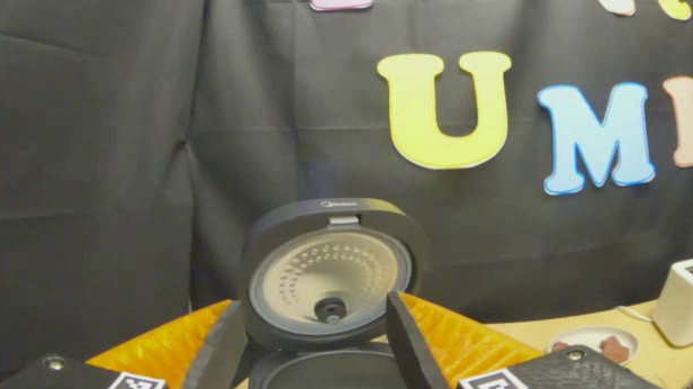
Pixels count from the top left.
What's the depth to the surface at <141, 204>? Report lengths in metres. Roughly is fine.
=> about 0.78 metres
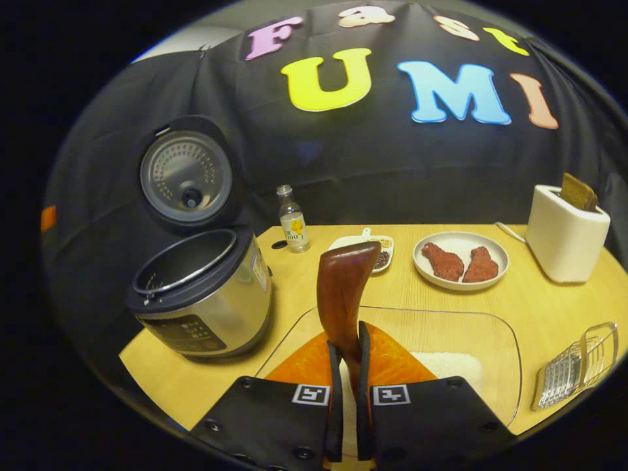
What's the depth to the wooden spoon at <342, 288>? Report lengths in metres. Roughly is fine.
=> about 0.09 metres
